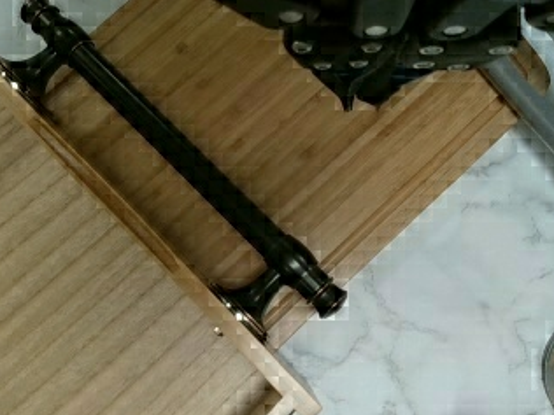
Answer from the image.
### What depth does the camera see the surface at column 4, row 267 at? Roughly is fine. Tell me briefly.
Estimated at 417 millimeters.

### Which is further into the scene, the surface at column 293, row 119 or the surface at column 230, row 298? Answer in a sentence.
The surface at column 293, row 119 is deeper.

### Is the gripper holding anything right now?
No, the black gripper at the top does not appear to be holding anything.

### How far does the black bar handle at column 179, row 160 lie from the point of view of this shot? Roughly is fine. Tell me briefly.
Estimated at 370 millimeters.

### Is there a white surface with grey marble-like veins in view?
Yes, a white surface with grey marble-like veins is visible on the right.

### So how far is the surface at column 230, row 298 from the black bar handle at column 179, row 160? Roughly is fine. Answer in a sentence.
I'd say 103 millimeters.

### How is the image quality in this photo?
The photo is fairly clear but low in resolution, with some blocky compression marks.

